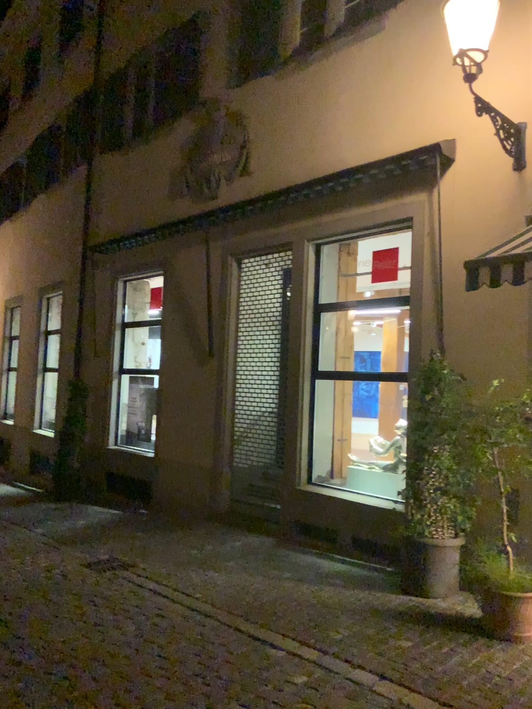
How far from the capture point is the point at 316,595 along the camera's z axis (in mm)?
4973

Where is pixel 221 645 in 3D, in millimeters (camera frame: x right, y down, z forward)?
(-303, 2092, 4125)

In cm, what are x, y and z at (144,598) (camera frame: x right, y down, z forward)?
(-100, 208, 487)

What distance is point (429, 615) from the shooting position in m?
4.49

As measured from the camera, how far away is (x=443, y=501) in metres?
4.62

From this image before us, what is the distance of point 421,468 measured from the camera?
4.92 m

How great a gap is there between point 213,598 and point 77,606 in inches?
42.7

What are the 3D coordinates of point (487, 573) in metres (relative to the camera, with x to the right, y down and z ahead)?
(1.64, 1.66, 4.32)

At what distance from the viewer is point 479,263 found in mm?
4277

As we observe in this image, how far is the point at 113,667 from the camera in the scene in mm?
3736

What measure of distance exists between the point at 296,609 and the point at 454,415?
1997 mm

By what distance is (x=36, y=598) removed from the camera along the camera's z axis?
186 inches

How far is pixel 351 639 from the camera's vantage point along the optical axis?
4.20 meters

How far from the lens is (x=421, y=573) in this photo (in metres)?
4.75
